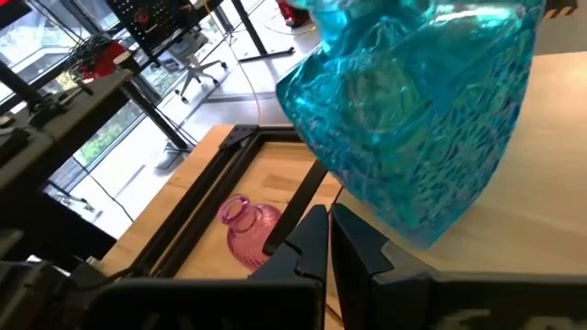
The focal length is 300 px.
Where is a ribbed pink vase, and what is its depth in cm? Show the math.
Position in the image: (251, 219)
Edge pixels: (236, 258), (252, 204)
Size in pixels = √((252 − 236)² + (258 − 204)²) = 56 px
Actual size ≈ 5.1 cm
Depth = focal length × actual size / size in pixels = 300 × 5.1 / 56 = 27.3 cm
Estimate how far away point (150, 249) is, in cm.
43.2
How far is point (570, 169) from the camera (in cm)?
14.0
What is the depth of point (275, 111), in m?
2.34
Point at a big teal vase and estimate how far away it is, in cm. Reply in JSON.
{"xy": [402, 96], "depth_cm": 8.3}
